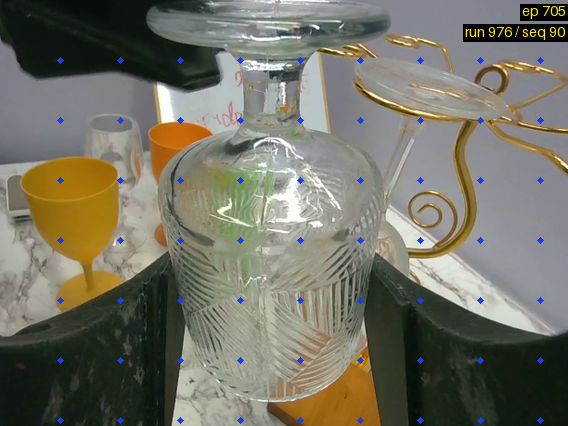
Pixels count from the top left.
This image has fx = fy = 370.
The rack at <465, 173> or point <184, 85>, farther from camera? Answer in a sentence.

The more distant is the rack at <465, 173>.

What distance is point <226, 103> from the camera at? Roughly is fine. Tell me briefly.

682mm or so.

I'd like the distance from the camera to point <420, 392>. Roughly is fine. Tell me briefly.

Roughly 73mm.

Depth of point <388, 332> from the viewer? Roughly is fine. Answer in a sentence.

Point <388, 332> sits about 97mm away.

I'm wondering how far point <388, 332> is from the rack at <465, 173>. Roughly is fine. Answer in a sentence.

My estimate is 216mm.

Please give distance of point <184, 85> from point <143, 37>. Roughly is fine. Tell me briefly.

Straight line: 16mm.

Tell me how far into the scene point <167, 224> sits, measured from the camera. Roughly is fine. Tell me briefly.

103mm from the camera.

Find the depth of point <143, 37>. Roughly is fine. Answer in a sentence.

The depth is 87mm.

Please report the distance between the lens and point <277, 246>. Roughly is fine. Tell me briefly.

Approximately 93mm.

